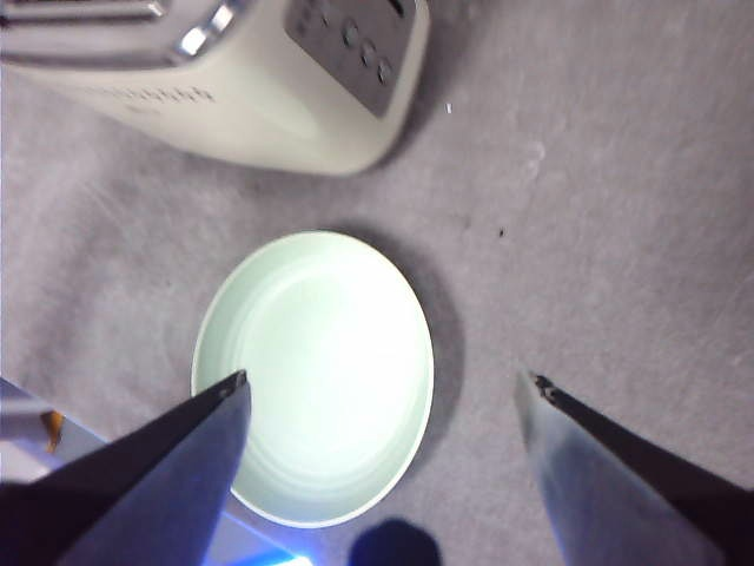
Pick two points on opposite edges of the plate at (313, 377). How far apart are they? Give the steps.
Actual span ≈ 19.9 cm
Edge pixels: (263, 245), (371, 507)
Span in pixels = √((371 − 263)² + (507 − 245)²) = 283 px
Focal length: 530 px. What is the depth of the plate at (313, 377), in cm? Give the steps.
Depth = focal length × actual span ÷ span in pixels = 530 × 19.9 ÷ 283 = 37.3 cm
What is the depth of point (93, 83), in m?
0.31
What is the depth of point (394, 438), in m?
0.35
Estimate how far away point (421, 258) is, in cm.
36.7
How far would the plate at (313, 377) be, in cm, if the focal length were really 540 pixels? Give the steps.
Depth = focal length × actual span ÷ span in pixels = 540 × 19.9 ÷ 283 = 38.0 cm
